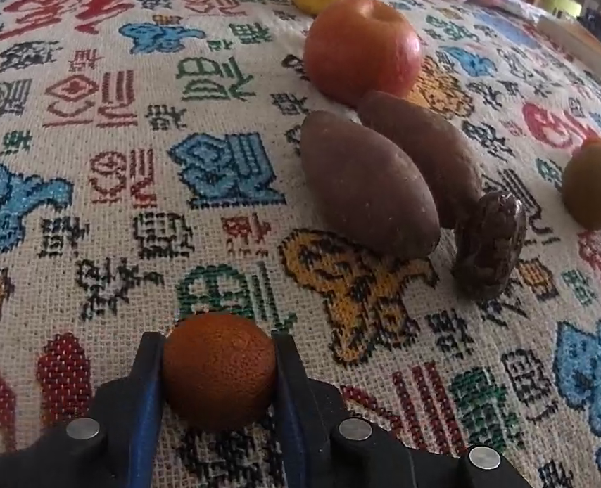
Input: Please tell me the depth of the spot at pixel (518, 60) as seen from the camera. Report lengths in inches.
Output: ~15.1 inches.
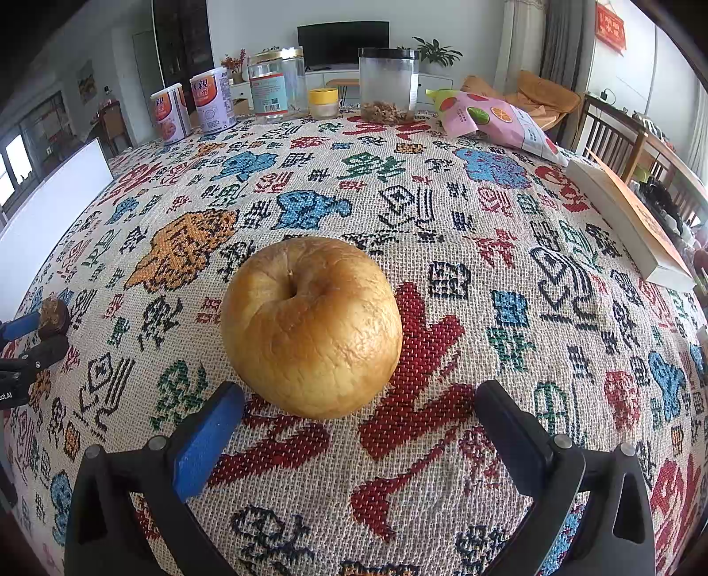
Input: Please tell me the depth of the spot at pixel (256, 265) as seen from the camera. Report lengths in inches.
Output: ~3.5 inches.
